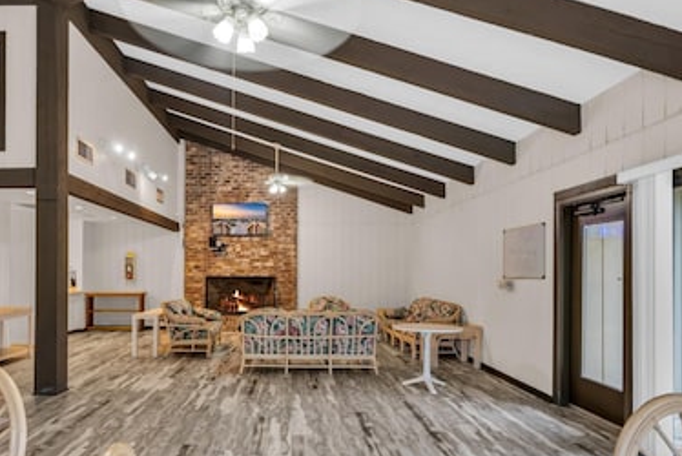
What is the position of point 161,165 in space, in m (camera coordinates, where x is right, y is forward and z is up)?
(-3.39, 9.31, 1.17)

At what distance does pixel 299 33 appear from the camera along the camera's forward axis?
4701 mm

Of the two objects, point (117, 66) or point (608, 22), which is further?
point (117, 66)

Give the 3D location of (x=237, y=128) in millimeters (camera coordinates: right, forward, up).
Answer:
(-1867, 9016, 1749)

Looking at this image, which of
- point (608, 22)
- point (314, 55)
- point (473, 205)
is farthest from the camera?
point (473, 205)

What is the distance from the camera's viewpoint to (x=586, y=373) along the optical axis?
16.4 feet

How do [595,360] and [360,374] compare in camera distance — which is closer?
[595,360]

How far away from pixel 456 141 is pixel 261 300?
19.6 feet

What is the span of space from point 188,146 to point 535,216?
24.9 feet

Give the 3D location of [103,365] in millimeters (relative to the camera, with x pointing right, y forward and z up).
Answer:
(-3100, 6229, -1787)

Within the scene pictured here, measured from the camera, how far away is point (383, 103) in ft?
19.7

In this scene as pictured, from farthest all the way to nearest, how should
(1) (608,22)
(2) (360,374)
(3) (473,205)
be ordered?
(3) (473,205) > (2) (360,374) > (1) (608,22)

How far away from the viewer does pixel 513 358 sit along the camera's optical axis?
20.1 ft

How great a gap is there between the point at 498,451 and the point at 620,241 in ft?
6.90

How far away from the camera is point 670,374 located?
378 cm

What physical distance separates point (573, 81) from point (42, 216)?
495 centimetres

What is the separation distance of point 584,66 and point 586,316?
7.31 feet

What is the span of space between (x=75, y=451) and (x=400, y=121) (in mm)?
4644

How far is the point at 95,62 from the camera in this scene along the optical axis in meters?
6.13

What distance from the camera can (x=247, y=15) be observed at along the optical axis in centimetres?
365

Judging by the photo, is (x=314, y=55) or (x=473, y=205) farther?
(x=473, y=205)

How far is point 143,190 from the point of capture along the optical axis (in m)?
8.06

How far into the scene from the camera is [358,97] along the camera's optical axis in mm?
5963
